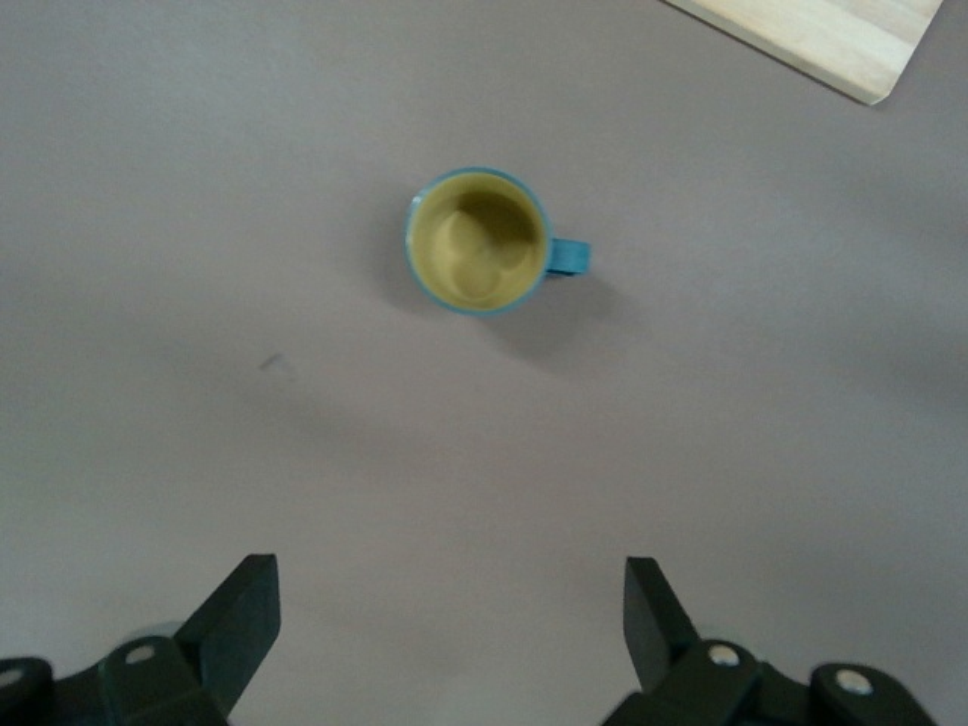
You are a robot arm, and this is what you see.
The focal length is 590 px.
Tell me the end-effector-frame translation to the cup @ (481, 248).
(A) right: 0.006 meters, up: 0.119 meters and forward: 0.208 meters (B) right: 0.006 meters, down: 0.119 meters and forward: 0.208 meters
A
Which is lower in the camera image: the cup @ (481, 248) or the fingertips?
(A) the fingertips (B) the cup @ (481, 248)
A
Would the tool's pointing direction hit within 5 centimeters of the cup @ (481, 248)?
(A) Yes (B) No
B
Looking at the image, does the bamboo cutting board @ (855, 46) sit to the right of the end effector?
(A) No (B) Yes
B
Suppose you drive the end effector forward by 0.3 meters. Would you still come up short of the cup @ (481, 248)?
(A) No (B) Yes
A
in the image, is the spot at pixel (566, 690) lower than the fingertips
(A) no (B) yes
B
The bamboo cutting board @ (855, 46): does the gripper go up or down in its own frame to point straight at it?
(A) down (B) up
B
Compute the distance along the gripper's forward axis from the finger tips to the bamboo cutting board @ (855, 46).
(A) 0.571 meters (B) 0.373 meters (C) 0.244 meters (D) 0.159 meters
C
